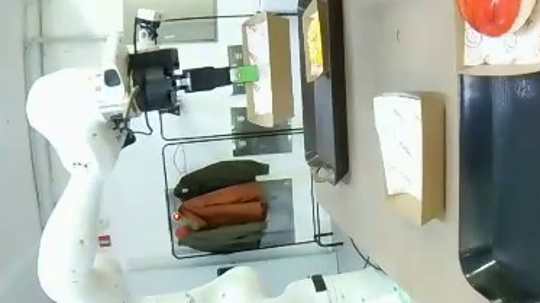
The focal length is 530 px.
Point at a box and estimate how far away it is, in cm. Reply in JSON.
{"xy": [408, 118], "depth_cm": 62.4}
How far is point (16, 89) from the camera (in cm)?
351.2
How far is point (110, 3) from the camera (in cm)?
412.5
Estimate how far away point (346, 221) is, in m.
1.013
